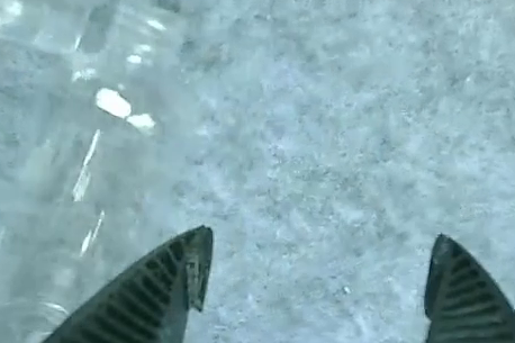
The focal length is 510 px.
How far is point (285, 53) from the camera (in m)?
0.151
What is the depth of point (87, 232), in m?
0.164
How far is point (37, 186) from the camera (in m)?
0.161
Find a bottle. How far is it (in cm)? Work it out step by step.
Pixel: (80, 223)
Endpoints: (19, 172), (170, 231)
Size in pixels = sqrt((170 - 19)^2 + (231 - 172)^2) = 162 px
Physical size ≈ 5.1 cm
Depth = focal length * physical size / size in pixels = 510 * 5.1 / 162 = 16.1 cm
